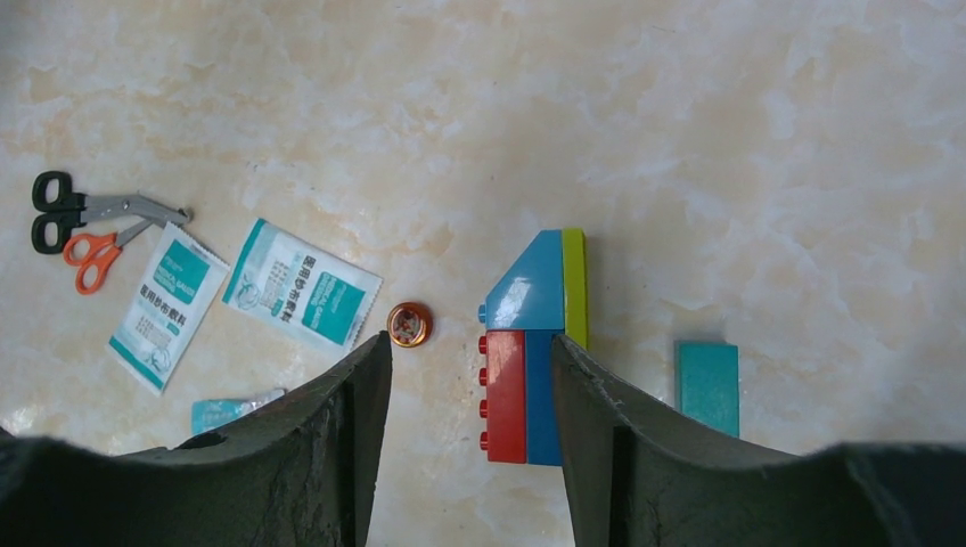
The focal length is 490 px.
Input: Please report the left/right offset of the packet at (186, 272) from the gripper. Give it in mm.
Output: 195 mm to the left.
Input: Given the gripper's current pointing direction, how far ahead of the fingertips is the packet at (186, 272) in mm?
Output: Approx. 134 mm.
